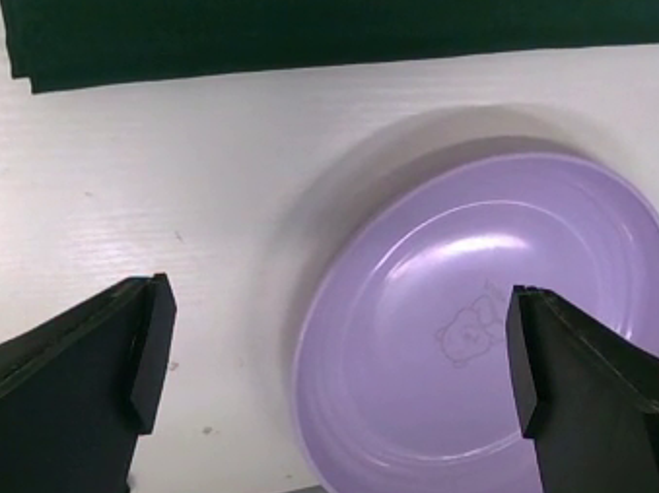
Input: closest to cam between the point at (586, 82) and the point at (282, 51)?
Output: It looks like the point at (282, 51) is nearer.
Input: Measure how far the point at (422, 22) and the point at (284, 173) are from each other. Use mm.
Output: 82 mm
Input: What's the z-distance of the point at (389, 109) from the camera (mm)?
Output: Depth: 315 mm.
Input: What's the distance from my viewpoint to the point at (67, 24) (mm)?
Output: Estimated at 258 mm.
Input: Measure the point at (389, 109) to the point at (282, 51), straight line. Use mm.
Output: Somewhere around 56 mm.
Input: what is distance of the point at (422, 22) to the camera
Use mm.
Output: About 293 mm.
